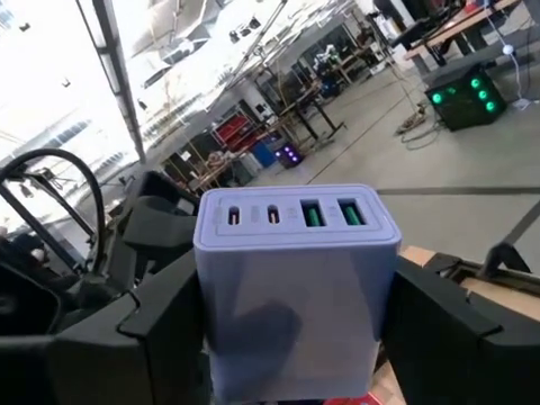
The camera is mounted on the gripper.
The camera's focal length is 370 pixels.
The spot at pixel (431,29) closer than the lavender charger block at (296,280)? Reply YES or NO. NO
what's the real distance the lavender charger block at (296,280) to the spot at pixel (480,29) 3.67 m
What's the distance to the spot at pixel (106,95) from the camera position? 4.67 m
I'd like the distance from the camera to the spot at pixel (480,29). 3.00 m
